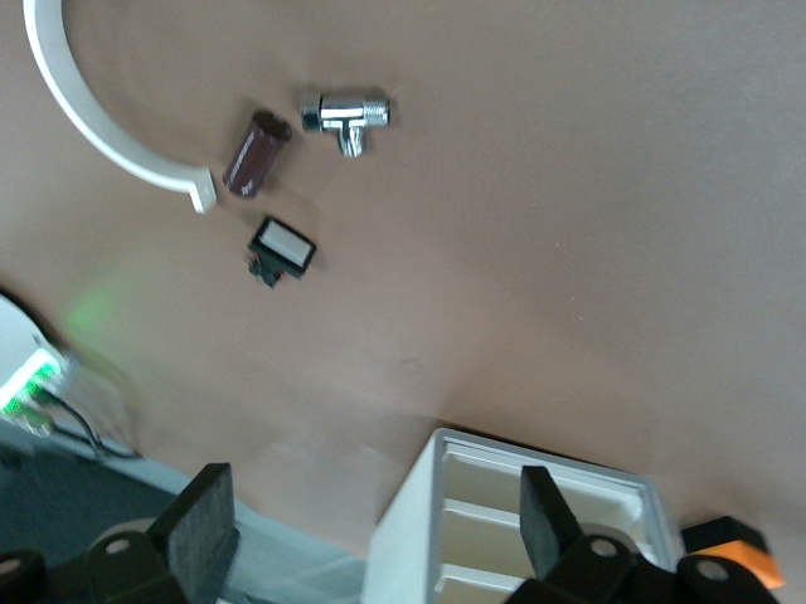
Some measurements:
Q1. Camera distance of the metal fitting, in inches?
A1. That's 12.6 inches.

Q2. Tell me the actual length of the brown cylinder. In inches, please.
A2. That's around 2.6 inches.

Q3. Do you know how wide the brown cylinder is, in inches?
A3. About 1.0 inches across.

